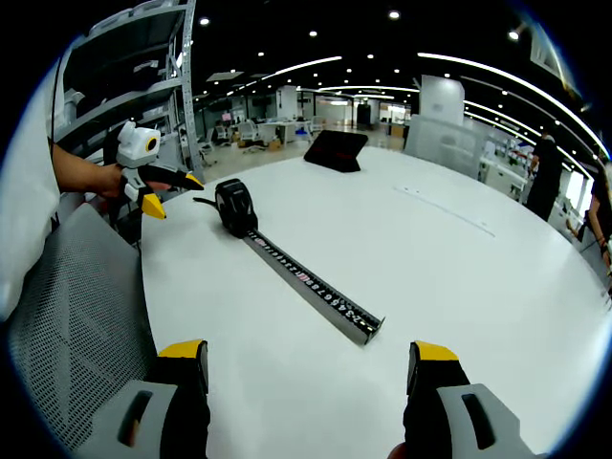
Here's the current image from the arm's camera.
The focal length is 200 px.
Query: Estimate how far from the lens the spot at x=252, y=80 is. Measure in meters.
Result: Around 4.311 meters.
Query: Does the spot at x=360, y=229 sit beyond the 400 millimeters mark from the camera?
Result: No.
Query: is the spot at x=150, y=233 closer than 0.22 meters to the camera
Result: No.
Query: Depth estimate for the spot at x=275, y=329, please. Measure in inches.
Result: Around 7.3 inches.
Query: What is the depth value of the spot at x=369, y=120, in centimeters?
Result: Around 503.1 centimeters.
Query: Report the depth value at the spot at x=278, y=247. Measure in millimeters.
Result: Around 279 millimeters.
